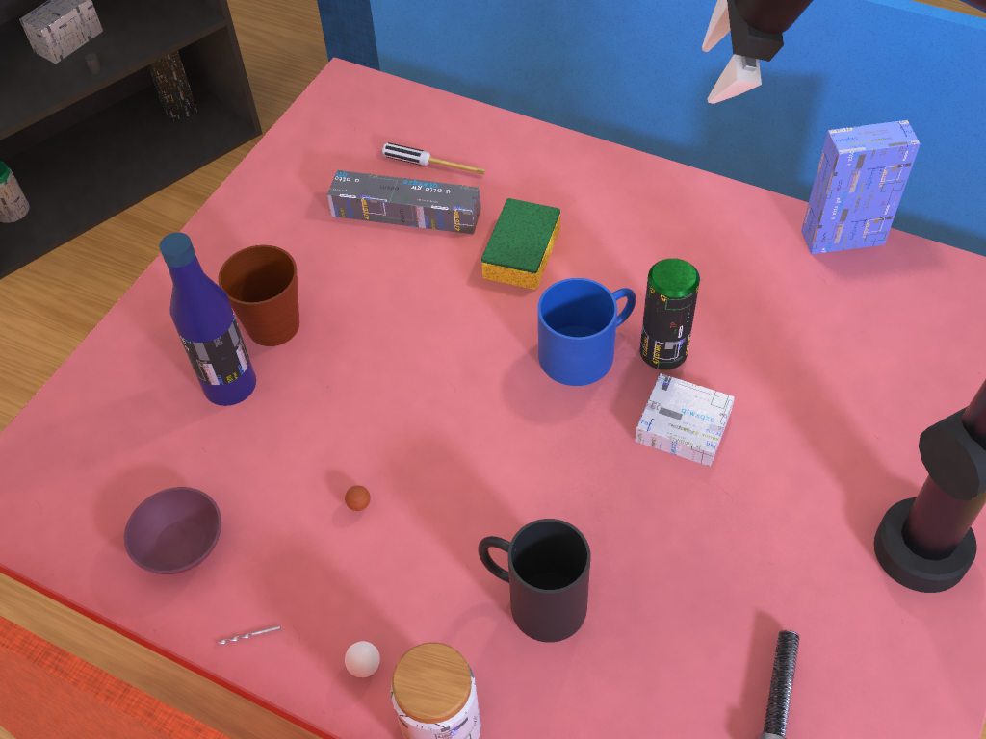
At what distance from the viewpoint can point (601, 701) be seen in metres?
1.04

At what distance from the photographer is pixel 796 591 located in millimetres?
1092

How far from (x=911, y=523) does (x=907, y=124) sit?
1.492ft

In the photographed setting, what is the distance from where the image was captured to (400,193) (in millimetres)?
1377

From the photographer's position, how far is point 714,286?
1.32 m

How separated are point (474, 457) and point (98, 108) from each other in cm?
184.7

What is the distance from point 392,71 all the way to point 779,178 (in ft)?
2.02

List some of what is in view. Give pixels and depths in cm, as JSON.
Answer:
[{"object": "jar", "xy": [435, 694], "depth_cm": 92.0}, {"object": "mug", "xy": [580, 318], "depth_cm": 127.8}]

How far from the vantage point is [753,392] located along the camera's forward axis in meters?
1.23

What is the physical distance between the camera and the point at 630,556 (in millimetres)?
1121

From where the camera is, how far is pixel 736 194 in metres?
1.41

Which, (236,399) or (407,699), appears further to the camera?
(236,399)

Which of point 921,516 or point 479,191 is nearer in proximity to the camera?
point 921,516

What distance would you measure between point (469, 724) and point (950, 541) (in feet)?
1.54

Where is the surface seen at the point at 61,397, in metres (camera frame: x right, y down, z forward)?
(-0.483, 0.032, 1.263)

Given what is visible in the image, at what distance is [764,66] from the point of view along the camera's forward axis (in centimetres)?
142.7

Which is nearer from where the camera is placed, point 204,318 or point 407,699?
point 407,699

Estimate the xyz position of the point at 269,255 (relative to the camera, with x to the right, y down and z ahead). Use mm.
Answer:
(-252, -128, 1271)
